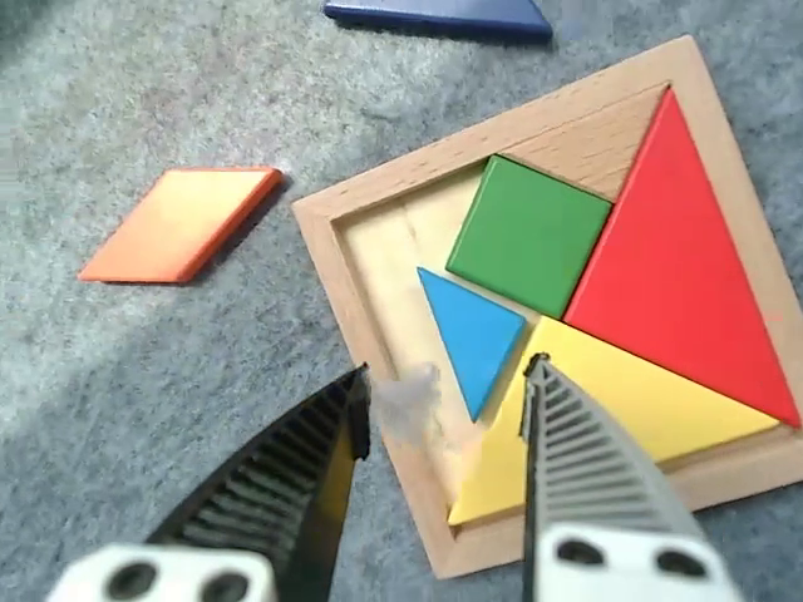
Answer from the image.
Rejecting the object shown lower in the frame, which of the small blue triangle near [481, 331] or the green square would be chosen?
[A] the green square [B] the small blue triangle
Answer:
[A]
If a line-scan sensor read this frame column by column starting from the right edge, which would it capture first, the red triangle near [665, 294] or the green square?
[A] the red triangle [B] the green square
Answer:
[A]
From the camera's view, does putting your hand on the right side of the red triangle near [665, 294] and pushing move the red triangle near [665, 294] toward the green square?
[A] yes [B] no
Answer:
[A]
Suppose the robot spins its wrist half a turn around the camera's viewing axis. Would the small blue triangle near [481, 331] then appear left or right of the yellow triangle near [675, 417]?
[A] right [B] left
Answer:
[A]
